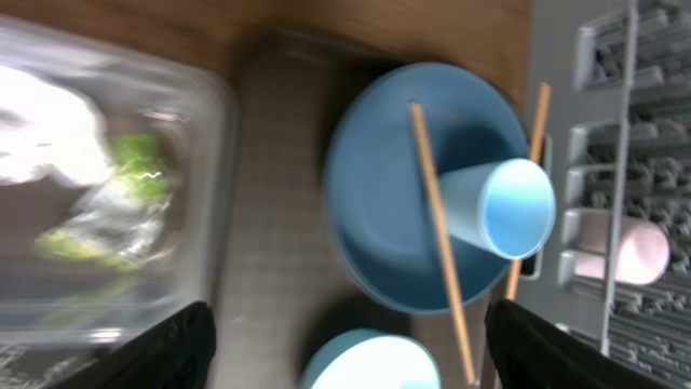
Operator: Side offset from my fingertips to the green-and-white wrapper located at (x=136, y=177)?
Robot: Close to 12.7 cm left.
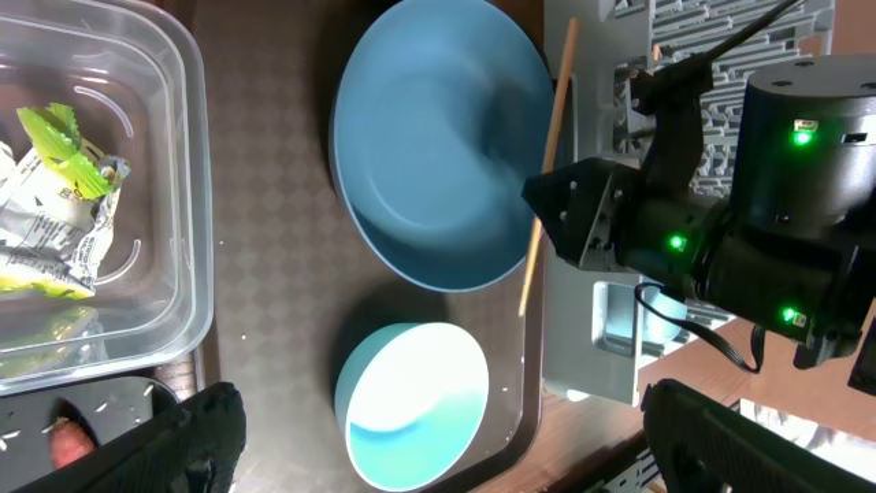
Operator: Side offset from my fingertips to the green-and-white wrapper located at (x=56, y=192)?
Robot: Close to 18.4 cm left.
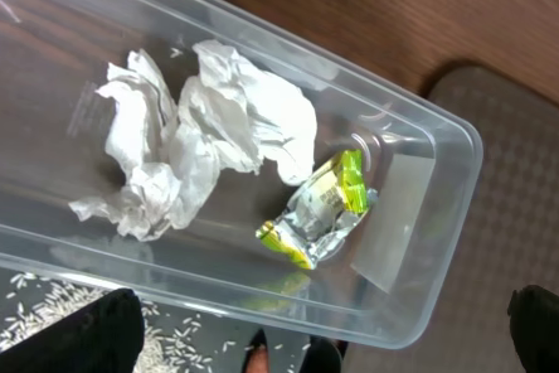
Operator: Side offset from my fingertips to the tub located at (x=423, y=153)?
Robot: Close to 6.5 cm right.
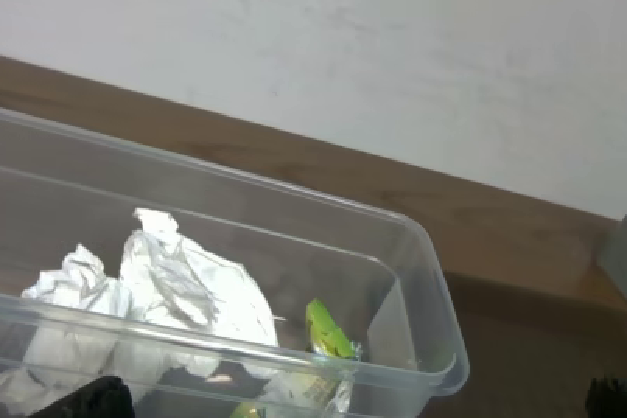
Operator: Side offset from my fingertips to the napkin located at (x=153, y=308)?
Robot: Close to 10.1 cm left.
